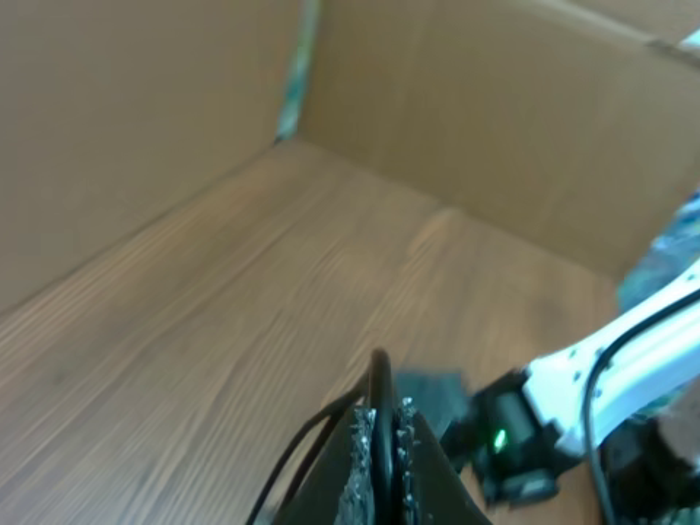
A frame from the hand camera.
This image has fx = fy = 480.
- Pick the nearer of the point at column 550, row 89 and the point at column 656, row 304. Answer in a sentence.
- That's the point at column 656, row 304.
- Give me the range from the camera to the point at column 83, row 102. Report lengths in cm. Tell me briefly.
- 55.9cm from the camera.
- I want to know how far the point at column 181, row 457 is from the camera. Report lengths in cm. Answer in a sentence.
- I'd estimate 50.5cm.
